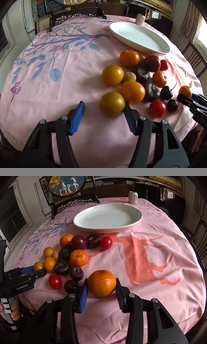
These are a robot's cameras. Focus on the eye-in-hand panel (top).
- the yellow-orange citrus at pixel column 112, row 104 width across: 36mm
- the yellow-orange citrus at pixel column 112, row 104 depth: 97mm
